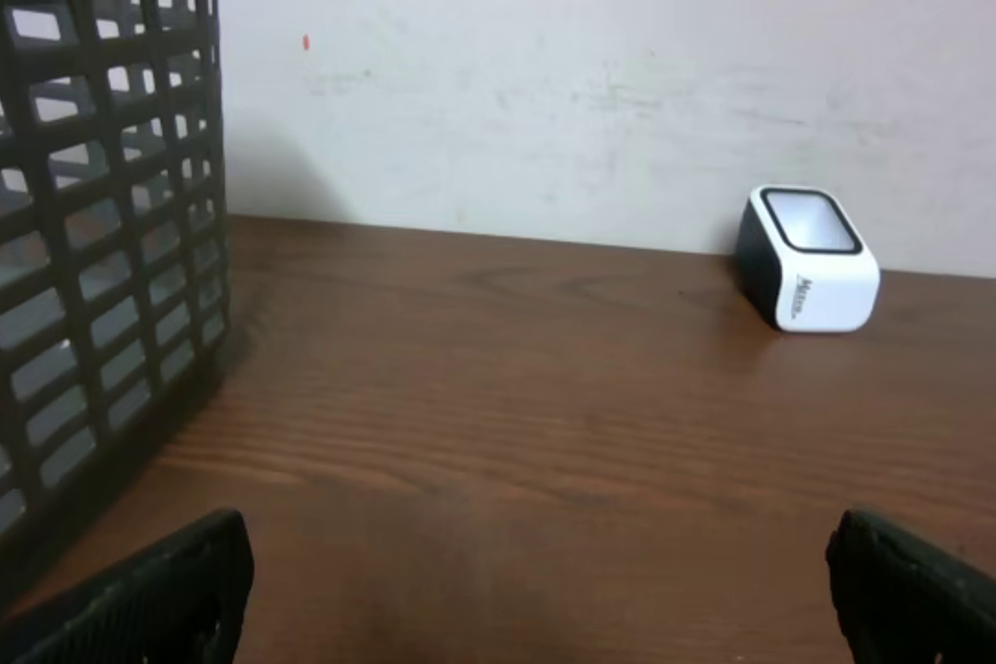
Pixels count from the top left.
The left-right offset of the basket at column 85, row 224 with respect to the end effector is 18.0 cm left.
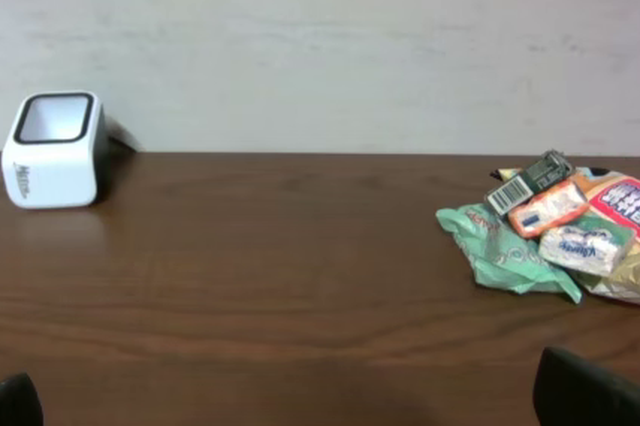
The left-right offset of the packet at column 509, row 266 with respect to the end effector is 17.7 cm right.
